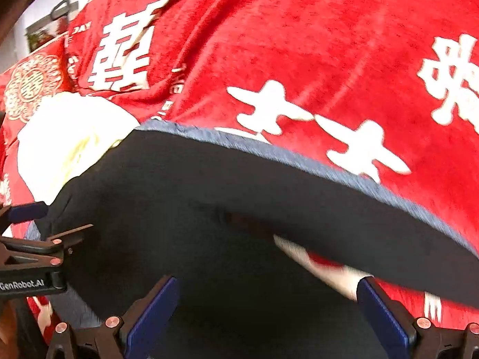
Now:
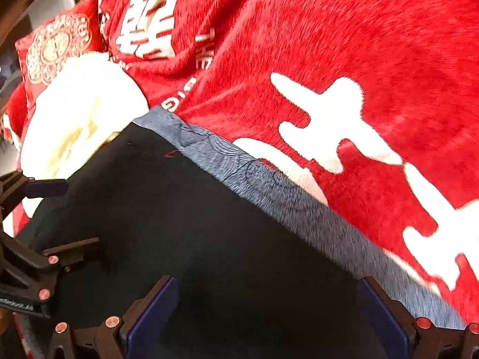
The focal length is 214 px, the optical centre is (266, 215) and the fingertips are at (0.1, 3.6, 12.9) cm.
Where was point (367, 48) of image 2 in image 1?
[281, 61]
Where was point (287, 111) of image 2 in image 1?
[241, 107]
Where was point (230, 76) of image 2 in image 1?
[199, 94]
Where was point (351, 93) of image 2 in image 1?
[277, 88]
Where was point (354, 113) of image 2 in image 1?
[281, 98]
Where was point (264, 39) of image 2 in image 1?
[221, 67]
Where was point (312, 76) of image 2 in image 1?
[253, 83]
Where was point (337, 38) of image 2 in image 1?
[265, 59]
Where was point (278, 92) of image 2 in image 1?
[234, 97]
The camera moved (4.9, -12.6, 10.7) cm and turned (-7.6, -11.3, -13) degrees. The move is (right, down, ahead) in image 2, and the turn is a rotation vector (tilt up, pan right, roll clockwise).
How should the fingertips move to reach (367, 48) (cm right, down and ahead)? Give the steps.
In image 1: (281, 61)
Lens distortion: too large to triangulate
Depth ≈ 12.9 cm
Right of the camera ≈ 8.9 cm
Down from the camera ≈ -14.8 cm
Offset = (right, down, depth) − fingertips = (8.9, -14.8, 12.9) − (0.1, 3.6, 12.9) = (8.8, -18.4, 0.0) cm
Would the fingertips close on that exact spot? no
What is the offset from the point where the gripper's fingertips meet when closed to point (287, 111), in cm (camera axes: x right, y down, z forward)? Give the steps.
In image 1: (241, 107)
Lens distortion: too large to triangulate
Depth ≈ 22.0 cm
Right of the camera ≈ 2.4 cm
Down from the camera ≈ -11.8 cm
Offset = (right, down, depth) − fingertips = (2.4, -11.8, 22.0) − (0.1, 3.6, 12.9) = (2.3, -15.4, 9.1) cm
Would the fingertips close on that exact spot? no
